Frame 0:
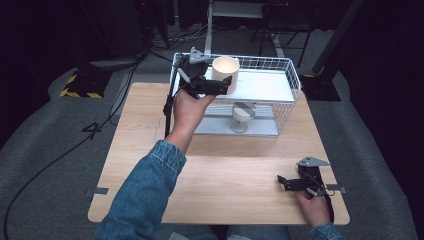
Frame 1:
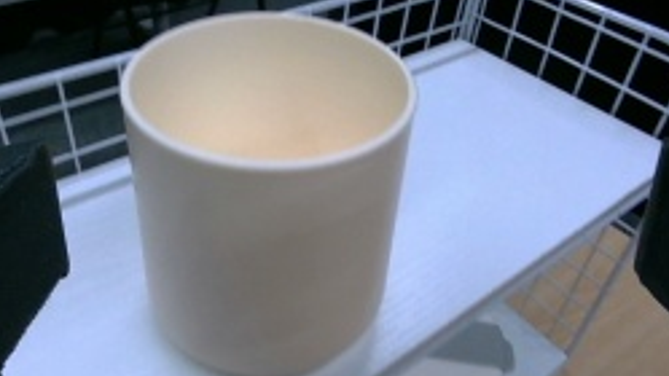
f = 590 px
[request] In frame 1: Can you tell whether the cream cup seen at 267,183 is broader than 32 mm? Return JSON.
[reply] {"result": true}
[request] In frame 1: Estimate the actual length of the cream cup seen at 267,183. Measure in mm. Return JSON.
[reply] {"result_mm": 116}
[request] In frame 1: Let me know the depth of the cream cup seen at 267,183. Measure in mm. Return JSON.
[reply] {"result_mm": 134}
